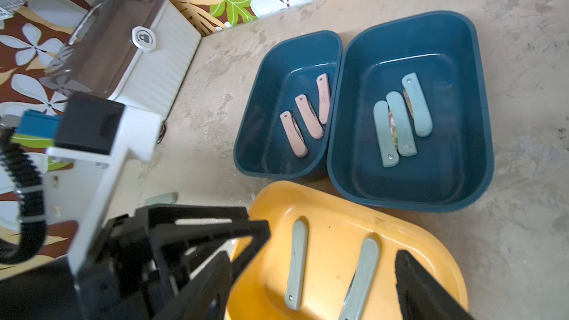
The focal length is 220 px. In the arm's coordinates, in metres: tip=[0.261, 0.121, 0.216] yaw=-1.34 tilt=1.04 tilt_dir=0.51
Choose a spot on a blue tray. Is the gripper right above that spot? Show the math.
Blue tray: pixel (427, 44)
Going straight down, the gripper lands at: (386, 269)
Offset right in the picture: about 0.106 m
Offset up in the picture: about 0.272 m
Picture right, in the arm's axes = (cos(yaw), sin(yaw)) = (cos(-1.34), sin(-1.34)) = (0.229, -0.973)
Picture up, in the arm's axes = (-sin(yaw), cos(yaw)) = (0.973, 0.229)
Move = offset right * picture right + offset up * picture up = 0.106 * (0.229, -0.973) + 0.272 * (0.973, 0.229) = (0.289, -0.041) m
New position = tip + move = (0.261, 0.121) + (0.289, -0.041) = (0.550, 0.080) m
Length of the move = sqrt(0.289^2 + (-0.041)^2) = 0.292 m
Lined up (within 0.02 m)? 0.292 >= 0.02, so no
